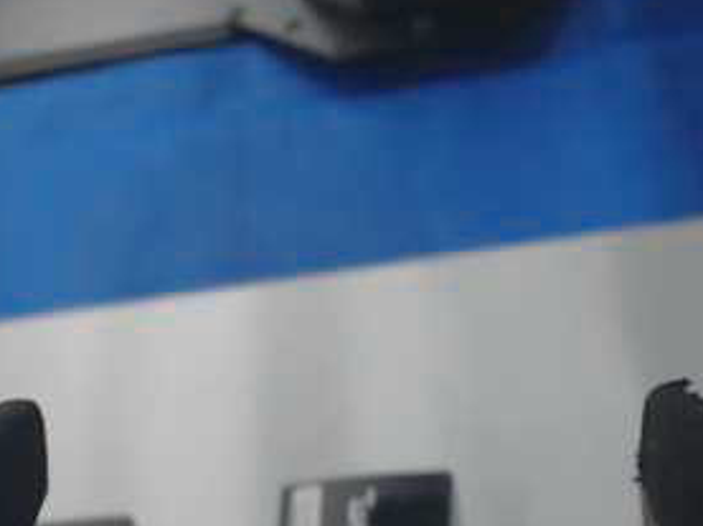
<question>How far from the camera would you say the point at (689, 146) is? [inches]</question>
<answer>29.7 inches</answer>
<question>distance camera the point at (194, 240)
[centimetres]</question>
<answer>75.7 centimetres</answer>
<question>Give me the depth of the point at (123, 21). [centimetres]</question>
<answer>93.3 centimetres</answer>
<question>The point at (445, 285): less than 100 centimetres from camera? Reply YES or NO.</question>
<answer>YES</answer>
